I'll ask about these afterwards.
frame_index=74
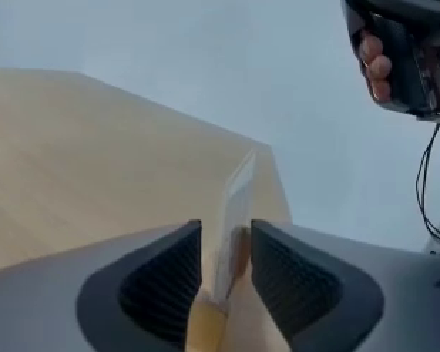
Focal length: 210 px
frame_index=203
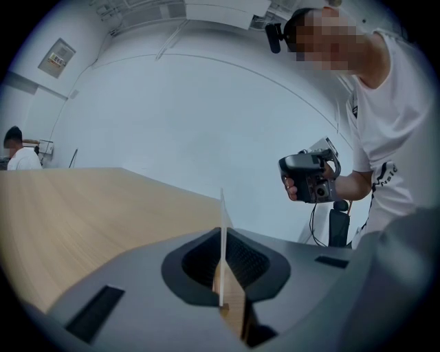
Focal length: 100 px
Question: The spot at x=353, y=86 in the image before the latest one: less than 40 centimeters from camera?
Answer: no

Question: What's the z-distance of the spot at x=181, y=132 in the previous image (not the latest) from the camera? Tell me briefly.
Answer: I'd say 62.3 centimeters.

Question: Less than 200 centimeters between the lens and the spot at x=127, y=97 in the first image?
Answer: yes

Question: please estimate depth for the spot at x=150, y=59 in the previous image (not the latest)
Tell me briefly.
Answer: 79.8 centimeters from the camera.

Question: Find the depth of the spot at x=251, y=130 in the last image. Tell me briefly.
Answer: Depth: 85.9 centimeters.

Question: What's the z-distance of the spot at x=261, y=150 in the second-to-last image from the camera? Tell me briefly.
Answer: The spot at x=261, y=150 in the second-to-last image sits about 76.9 centimeters away.

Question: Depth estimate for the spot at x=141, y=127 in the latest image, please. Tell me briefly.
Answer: It's roughly 73.8 centimeters from the lens.

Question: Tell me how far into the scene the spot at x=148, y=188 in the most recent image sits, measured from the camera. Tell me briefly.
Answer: The depth is 54.0 centimeters.

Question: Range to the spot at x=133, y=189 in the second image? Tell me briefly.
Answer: Estimated at 44.4 centimeters.

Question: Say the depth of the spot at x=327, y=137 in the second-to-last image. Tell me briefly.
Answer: Roughly 83.2 centimeters.

